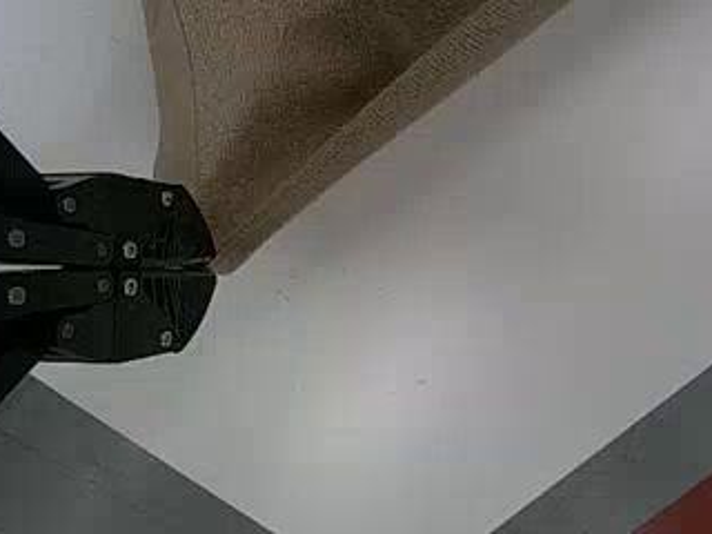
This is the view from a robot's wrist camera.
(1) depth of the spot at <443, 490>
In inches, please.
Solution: 14.3 in
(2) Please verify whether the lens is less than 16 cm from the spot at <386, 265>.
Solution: nope
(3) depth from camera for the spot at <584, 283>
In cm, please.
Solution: 31.4 cm
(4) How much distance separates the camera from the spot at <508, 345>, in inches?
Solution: 12.7 in
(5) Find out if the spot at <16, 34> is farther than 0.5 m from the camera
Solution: nope
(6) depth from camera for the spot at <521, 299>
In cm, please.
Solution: 31.1 cm
